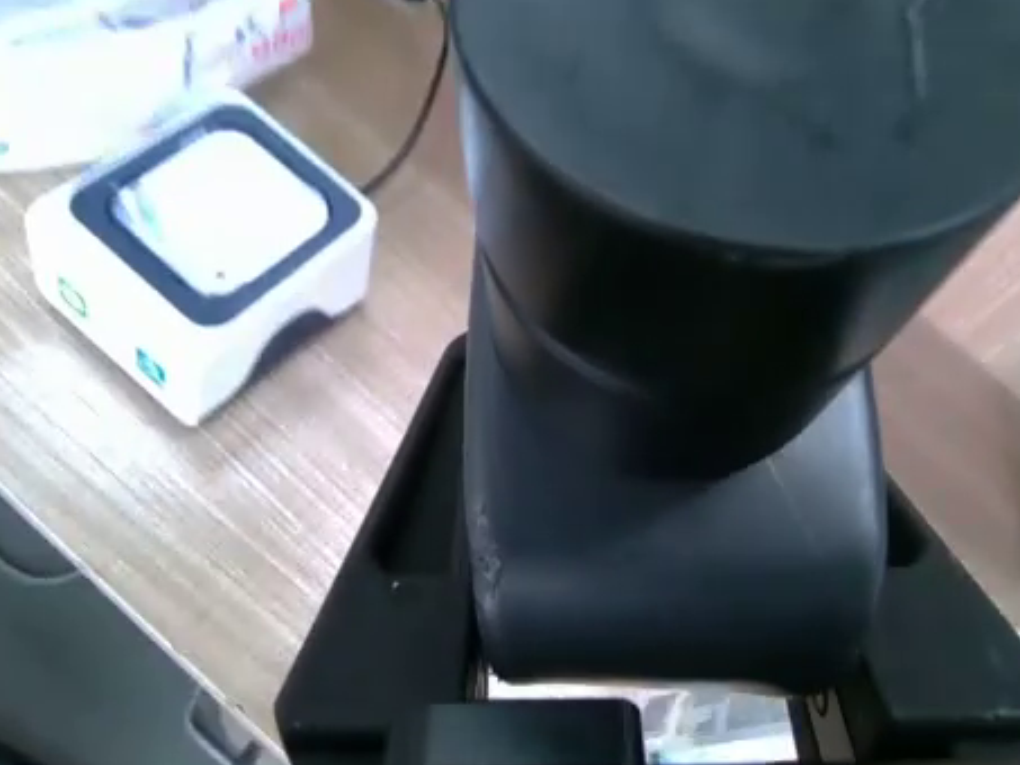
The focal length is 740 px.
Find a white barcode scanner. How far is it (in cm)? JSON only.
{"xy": [201, 244], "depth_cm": 30.2}
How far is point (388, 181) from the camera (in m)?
0.428
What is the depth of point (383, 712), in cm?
6.9
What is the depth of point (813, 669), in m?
0.071
